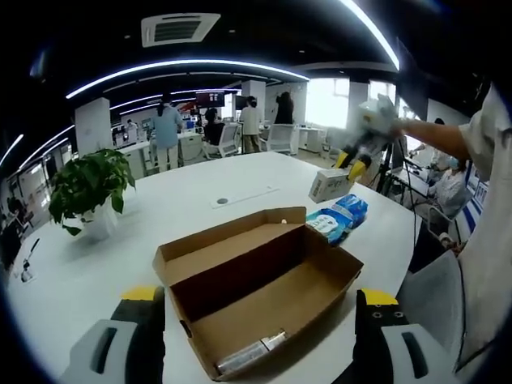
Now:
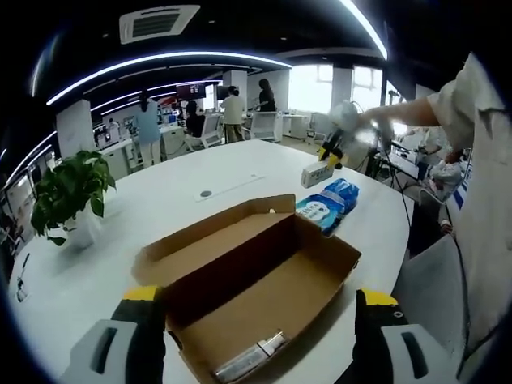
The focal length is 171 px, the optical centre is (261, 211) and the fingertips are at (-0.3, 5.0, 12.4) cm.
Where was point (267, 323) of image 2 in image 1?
[271, 323]
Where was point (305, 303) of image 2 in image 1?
[308, 307]
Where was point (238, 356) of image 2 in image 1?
[241, 350]
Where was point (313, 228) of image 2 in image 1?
[321, 239]
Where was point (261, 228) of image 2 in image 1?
[272, 236]
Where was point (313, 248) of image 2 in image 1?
[320, 257]
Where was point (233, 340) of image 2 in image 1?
[238, 336]
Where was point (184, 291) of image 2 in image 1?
[196, 287]
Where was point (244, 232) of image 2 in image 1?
[256, 238]
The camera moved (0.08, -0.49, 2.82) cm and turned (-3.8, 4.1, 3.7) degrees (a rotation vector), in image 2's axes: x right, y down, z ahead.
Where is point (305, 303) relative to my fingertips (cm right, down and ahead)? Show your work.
In image 1: (308, 307)
Lens distortion: too large to triangulate
Depth by eye ≈ 26.0 cm
Right of the camera ≈ 7.6 cm
Down from the camera ≈ 15.9 cm
From the fingertips = (right, down, depth) − fingertips = (7.6, 15.9, 26.0) − (-0.3, 5.0, 12.4) = (7.9, 10.9, 13.6) cm
Would the fingertips close on that exact spot? no
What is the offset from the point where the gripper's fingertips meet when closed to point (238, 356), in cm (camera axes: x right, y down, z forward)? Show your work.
In image 1: (241, 350)
Lens distortion: too large to triangulate
Depth by eye ≈ 16.8 cm
Right of the camera ≈ -3.1 cm
Down from the camera ≈ 19.5 cm
From the fingertips = (right, down, depth) − fingertips = (-3.1, 19.5, 16.8) − (-0.3, 5.0, 12.4) = (-2.8, 14.5, 4.4) cm
Would the fingertips close on that exact spot? no
